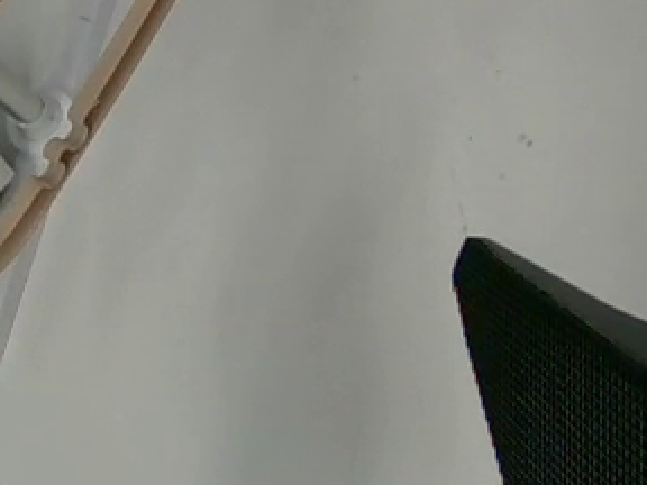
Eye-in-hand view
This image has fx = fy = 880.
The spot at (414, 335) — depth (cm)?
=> About 54.5 cm from the camera.
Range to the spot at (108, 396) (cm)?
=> 57.6 cm.
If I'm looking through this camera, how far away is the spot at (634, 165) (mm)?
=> 543 mm, roughly.
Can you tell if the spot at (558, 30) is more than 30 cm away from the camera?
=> yes
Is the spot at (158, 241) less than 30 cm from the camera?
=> no
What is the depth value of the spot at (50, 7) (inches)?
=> The camera is 26.8 in from the spot at (50, 7).
